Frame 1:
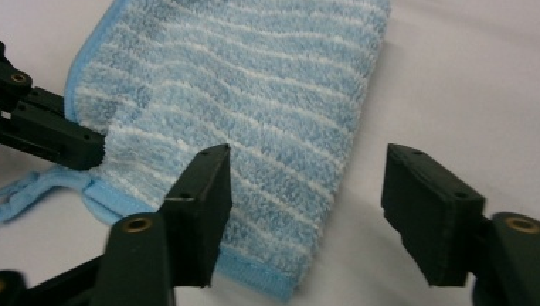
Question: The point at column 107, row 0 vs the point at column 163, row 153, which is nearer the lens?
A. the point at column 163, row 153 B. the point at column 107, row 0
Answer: A

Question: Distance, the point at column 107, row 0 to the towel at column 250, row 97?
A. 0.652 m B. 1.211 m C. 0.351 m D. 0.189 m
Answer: D

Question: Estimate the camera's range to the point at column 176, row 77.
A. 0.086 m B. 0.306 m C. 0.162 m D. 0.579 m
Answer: C

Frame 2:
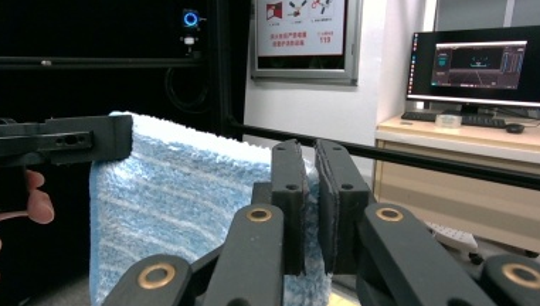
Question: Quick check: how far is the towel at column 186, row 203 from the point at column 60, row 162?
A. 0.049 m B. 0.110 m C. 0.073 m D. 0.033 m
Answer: C

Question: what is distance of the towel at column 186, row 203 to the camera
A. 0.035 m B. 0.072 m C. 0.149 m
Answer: C

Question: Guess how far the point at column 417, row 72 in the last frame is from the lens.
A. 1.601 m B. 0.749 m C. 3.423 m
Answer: A

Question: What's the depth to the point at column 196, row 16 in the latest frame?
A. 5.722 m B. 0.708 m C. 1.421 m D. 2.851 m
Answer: C

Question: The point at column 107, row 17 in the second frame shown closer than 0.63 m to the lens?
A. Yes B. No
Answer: B

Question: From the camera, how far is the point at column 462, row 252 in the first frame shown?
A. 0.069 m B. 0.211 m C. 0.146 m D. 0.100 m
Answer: A

